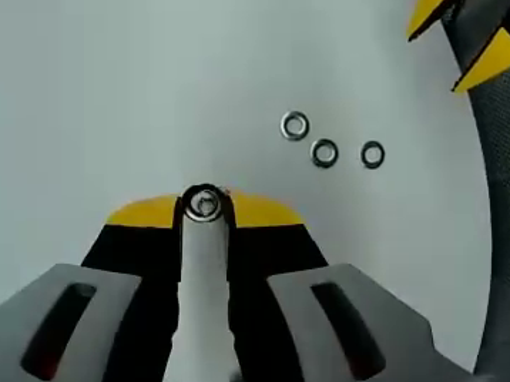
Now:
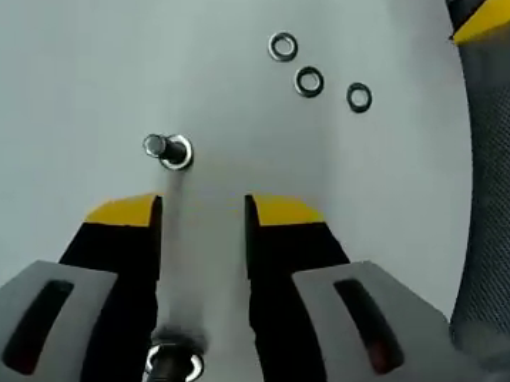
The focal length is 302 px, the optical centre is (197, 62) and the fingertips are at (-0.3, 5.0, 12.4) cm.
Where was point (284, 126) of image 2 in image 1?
[307, 197]
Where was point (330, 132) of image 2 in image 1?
[350, 194]
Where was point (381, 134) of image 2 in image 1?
[398, 185]
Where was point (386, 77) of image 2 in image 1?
[396, 129]
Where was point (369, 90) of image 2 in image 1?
[381, 145]
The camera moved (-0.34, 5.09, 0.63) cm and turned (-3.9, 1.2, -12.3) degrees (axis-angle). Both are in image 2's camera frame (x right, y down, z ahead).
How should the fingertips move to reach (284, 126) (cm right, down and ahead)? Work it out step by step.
In image 1: (307, 197)
Lens distortion: too large to triangulate
Depth by eye ≈ 16.9 cm
Right of the camera ≈ 5.1 cm
Down from the camera ≈ 3.7 cm
From the fingertips = (right, down, depth) - fingertips = (5.1, 3.7, 16.9) - (-0.3, 5.0, 12.4) = (5.4, -1.3, 4.5) cm
Between the fingers? no
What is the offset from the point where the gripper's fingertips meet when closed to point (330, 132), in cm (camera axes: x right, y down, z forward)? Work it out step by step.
In image 1: (350, 194)
Lens distortion: too large to triangulate
Depth by eye ≈ 16.5 cm
Right of the camera ≈ 8.0 cm
Down from the camera ≈ 4.2 cm
From the fingertips = (right, down, depth) - fingertips = (8.0, 4.2, 16.5) - (-0.3, 5.0, 12.4) = (8.3, -0.8, 4.1) cm
Between the fingers? no
